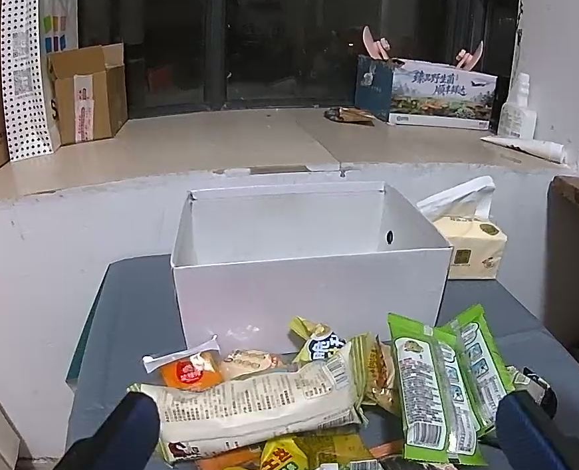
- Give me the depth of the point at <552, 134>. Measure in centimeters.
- It's 77.8 cm away.
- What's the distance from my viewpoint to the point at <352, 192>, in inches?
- About 22.7 in.
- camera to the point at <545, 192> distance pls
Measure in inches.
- The point at <545, 192> sits about 28.5 in away.
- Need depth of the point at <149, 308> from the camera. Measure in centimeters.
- 50.2 cm, roughly.
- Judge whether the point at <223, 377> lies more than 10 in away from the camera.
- Yep.
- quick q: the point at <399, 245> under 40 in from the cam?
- Yep.
